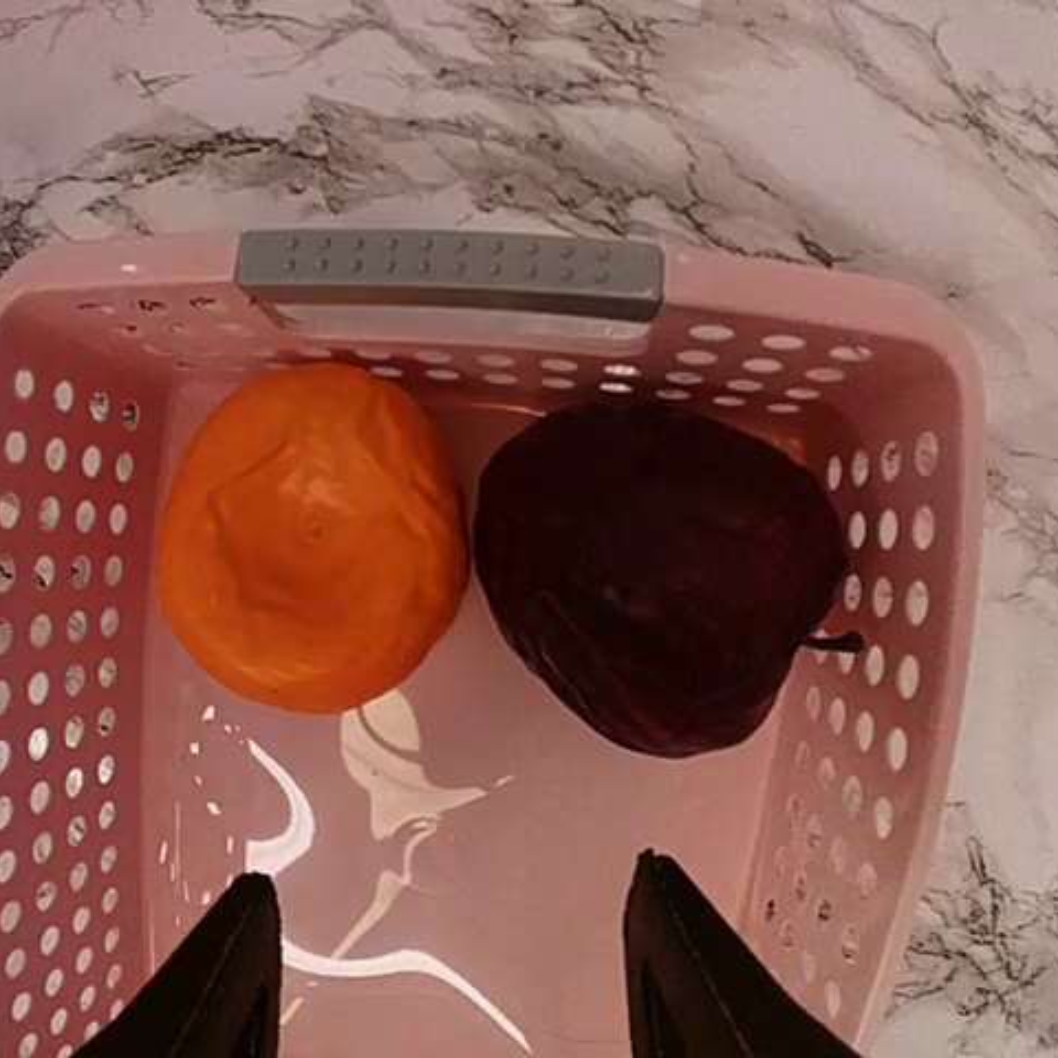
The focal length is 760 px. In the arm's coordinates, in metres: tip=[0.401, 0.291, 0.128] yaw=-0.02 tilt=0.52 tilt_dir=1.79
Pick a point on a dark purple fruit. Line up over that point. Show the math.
Dark purple fruit: at (662, 556)
Where the gripper would land: (496, 730)
Error right in the image ≈ 0.036 m
Error up in the image ≈ 0.048 m
Image right, in the arm's axes = (cos(yaw), sin(yaw)) = (cos(-0.02), sin(-0.02)) = (1.000, -0.020)
Image up, in the arm's axes = (-sin(yaw), cos(yaw)) = (0.020, 1.000)
Move = error right · image right + error up · image up = 0.036 · (1.000, -0.020) + 0.048 · (0.020, 1.000) = (0.037, 0.047) m
Target = tip + move = (0.401, 0.291) + (0.037, 0.047) = (0.438, 0.338) m
Length of the move = √(0.037² + 0.047²) = 0.060 m
Already lined up (within 0.02 m)? 0.060 ≥ 0.02, so no
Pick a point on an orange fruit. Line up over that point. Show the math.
Orange fruit: at (314, 545)
Where the gripper would land: (496, 730)
Error right in the image ≈ -0.035 m
Error up in the image ≈ 0.051 m
Image right, in the arm's axes = (cos(yaw), sin(yaw)) = (cos(-0.02), sin(-0.02)) = (1.000, -0.020)
Image up, in the arm's axes = (-sin(yaw), cos(yaw)) = (0.020, 1.000)
Move = error right · image right + error up · image up = -0.035 · (1.000, -0.020) + 0.051 · (0.020, 1.000) = (-0.034, 0.052) m
Target = tip + move = (0.401, 0.291) + (-0.034, 0.052) = (0.367, 0.343) m
Length of the move = √((-0.034)² + 0.052²) = 0.062 m
Already lined up (within 0.02 m)? 0.062 ≥ 0.02, so no
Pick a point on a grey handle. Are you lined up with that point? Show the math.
Grey handle: at (441, 270)
Where the gripper would land: (496, 730)
Error right in the image ≈ -0.003 m
Error up in the image ≈ 0.099 m
Image right, in the arm's axes = (cos(yaw), sin(yaw)) = (cos(-0.02), sin(-0.02)) = (1.000, -0.020)
Image up, in the arm's axes = (-sin(yaw), cos(yaw)) = (0.020, 1.000)
Move = error right · image right + error up · image up = -0.003 · (1.000, -0.020) + 0.099 · (0.020, 1.000) = (-0.001, 0.099) m
Target = tip + move = (0.401, 0.291) + (-0.001, 0.099) = (0.400, 0.390) m
Length of the move = √((-0.001)² + 0.099²) = 0.099 m
Lined up (within 0.02 m)? 0.099 ≥ 0.02, so no
